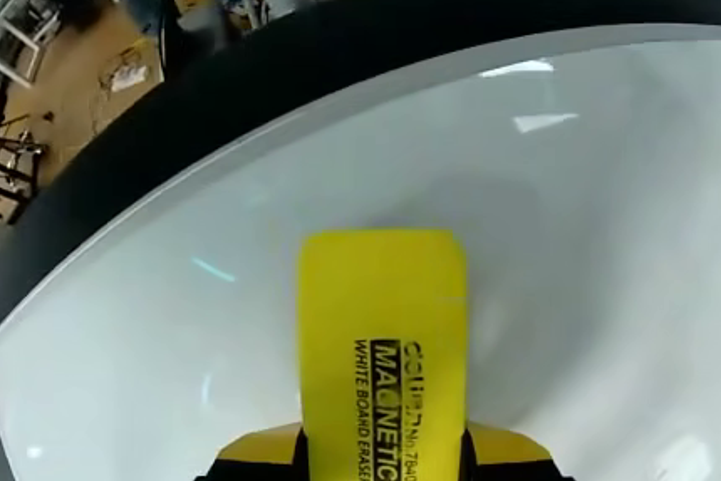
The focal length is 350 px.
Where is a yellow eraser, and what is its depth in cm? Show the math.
Location: (381, 294)
Edge pixels: (302, 394), (465, 394)
Apparent size = 465 − 302 = 163 px
Physical size ≈ 4.4 cm
Distance = focal length × physical size ÷ apparent size = 350 × 4.4 ÷ 163 = 9.4 cm
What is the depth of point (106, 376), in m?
0.138
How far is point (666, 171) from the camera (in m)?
0.123
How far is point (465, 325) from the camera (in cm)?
9.1
